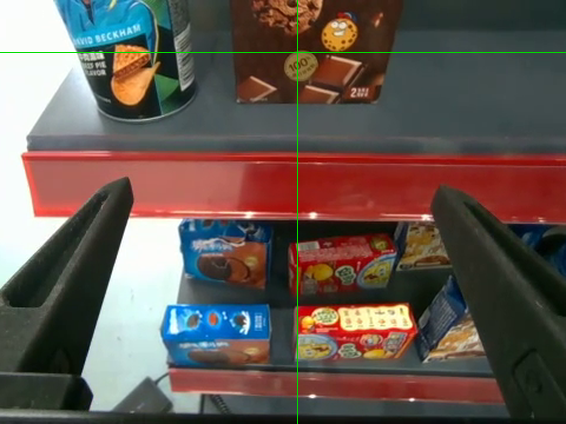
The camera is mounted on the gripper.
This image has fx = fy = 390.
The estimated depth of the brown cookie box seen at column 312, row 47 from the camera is twenty-one centimetres.
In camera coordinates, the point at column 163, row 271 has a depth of one hundred eighteen centimetres.
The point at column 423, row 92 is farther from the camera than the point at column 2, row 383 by eighteen centimetres.
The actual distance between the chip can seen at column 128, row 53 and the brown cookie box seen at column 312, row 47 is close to ten centimetres.
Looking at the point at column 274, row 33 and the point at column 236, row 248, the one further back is the point at column 236, row 248.
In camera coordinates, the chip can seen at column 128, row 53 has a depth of nineteen centimetres.
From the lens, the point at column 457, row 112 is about twenty-three centimetres away.
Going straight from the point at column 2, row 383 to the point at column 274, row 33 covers nineteen centimetres.
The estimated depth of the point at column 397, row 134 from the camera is twenty-two centimetres.
